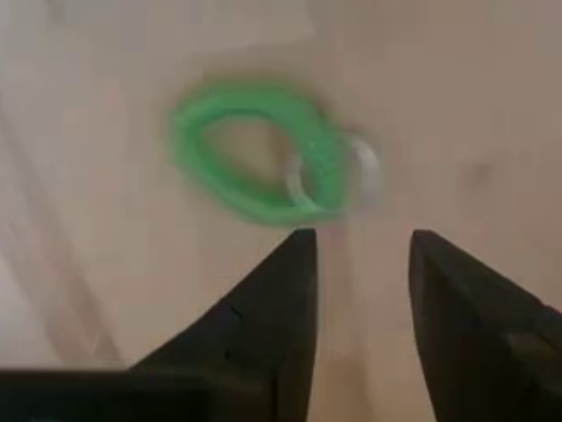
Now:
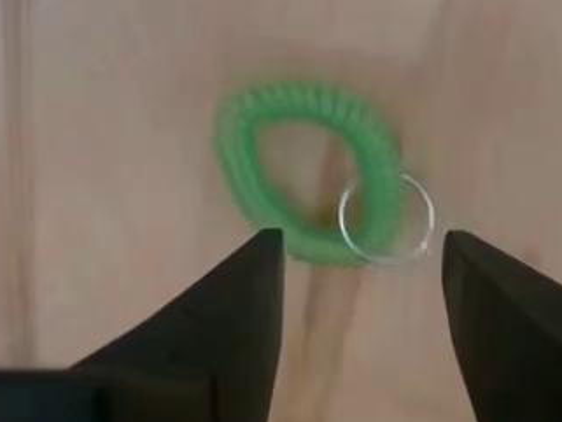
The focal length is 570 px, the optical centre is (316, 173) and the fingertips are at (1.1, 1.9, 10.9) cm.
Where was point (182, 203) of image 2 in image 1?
[173, 208]
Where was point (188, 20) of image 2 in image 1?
[115, 61]
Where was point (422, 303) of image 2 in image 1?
[397, 235]
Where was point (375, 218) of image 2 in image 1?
[324, 182]
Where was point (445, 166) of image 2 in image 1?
[370, 112]
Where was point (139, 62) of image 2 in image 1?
[92, 105]
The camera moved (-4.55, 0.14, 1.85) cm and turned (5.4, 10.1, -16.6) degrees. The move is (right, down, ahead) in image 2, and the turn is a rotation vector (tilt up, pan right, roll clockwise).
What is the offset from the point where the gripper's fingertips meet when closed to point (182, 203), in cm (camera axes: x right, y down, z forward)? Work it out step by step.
Same point in image 1: (173, 208)
Lens distortion: small
With the camera's turn undone = (173, 208) rotated by (-5.4, -10.1, 16.6) degrees = (47, 205)
Shift in x = 47 - 182 = -135 px
Pixels from centre = 47 - 316 = -269 px
Depth = (focal length * move right - pixels from centre * move ahead) / shift = (570 * (-4.55) - (-269) * 1.85) / (-135) = (-2593.5 - (-497.65)) / (-135) = -2095.85 / (-135) = 15.5 cm
Right of the camera = (x - centre x) * depth / focal length = (182 - 316) * 15.5 / 570 = -3.6 cm
Down from the camera = (y - centre y) * depth / focal length = (203 - 173) * 15.5 / 570 = 0.8 cm
From the fingertips = (right, down, depth) - fingertips = (-3.6, 0.8, 15.5) - (1.1, 1.9, 10.9) = (-4.7, -1.1, 4.6) cm
Between the fingers? no
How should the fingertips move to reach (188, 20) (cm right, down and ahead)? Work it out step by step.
Same point in image 1: (115, 61)
Lens distortion: small
With the camera's turn undone = (115, 61) rotated by (-5.4, -10.1, 16.6) degrees = (36, 39)
Shift in x = 36 - 188 = -152 px
Pixels from centre = 36 - 316 = -280 px
Depth = (focal length * move right - pixels from centre * move ahead) / shift = (570 * (-4.55) - (-280) * 1.85) / (-152) = (-2593.5 - (-518)) / (-152) = -2075.5 / (-152) = 13.7 cm
Right of the camera = (x - centre x) * depth / focal length = (188 - 316) * 13.7 / 570 = -3.1 cm
Down from the camera = (y - centre y) * depth / focal length = (20 - 173) * 13.7 / 570 = -3.7 cm
From the fingertips = (right, down, depth) - fingertips = (-3.1, -3.7, 13.7) - (1.1, 1.9, 10.9) = (-4.2, -5.6, 2.8) cm
Between the fingers? no
